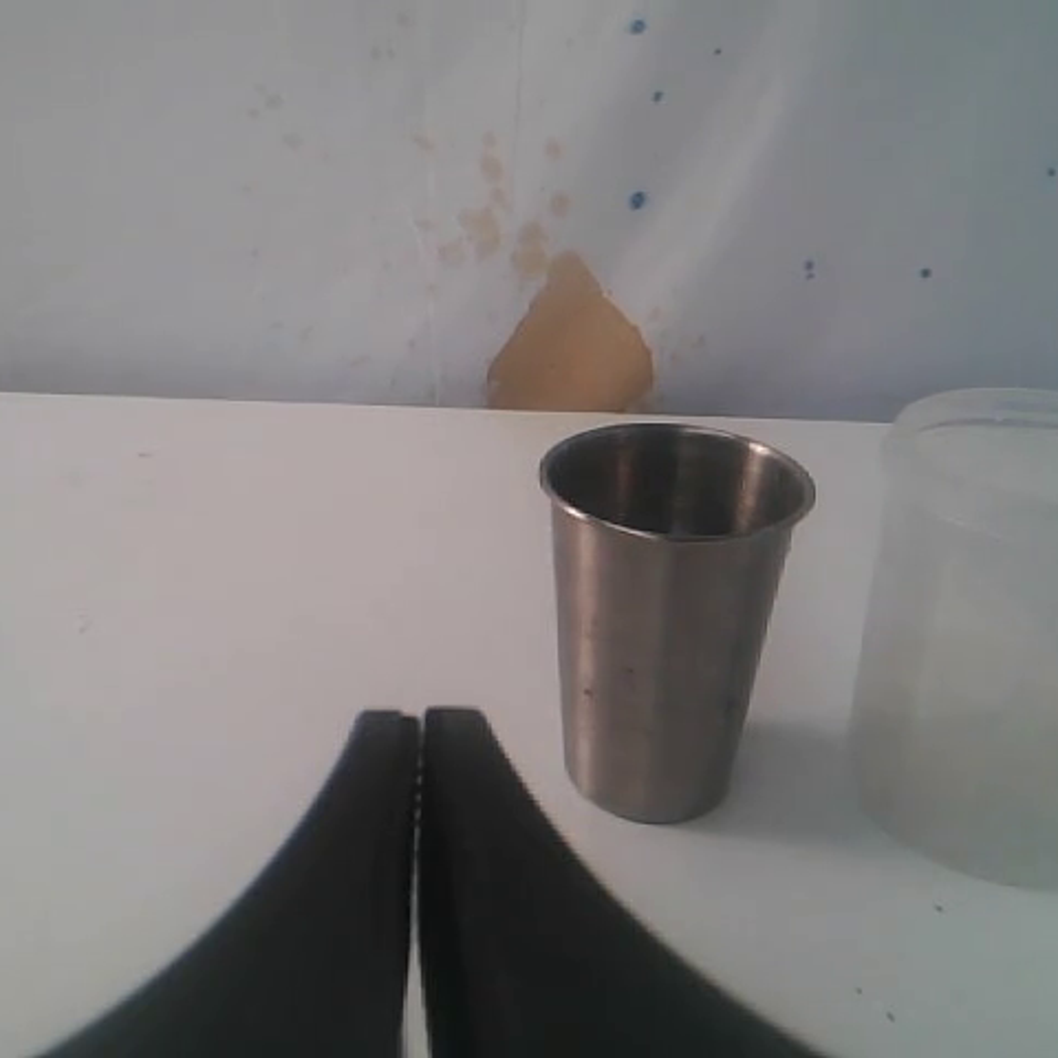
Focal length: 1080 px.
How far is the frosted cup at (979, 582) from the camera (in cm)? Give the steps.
Actual size ≈ 16.3 cm
Opposite edges: (979, 391), (979, 876)
Apparent size = 876 - 391 = 485 px
Depth = focal length · actual size / apparent size = 1080 · 16.3 / 485 = 36.3 cm
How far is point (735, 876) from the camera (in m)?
0.364
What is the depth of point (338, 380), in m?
0.773
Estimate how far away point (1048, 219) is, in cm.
68.1
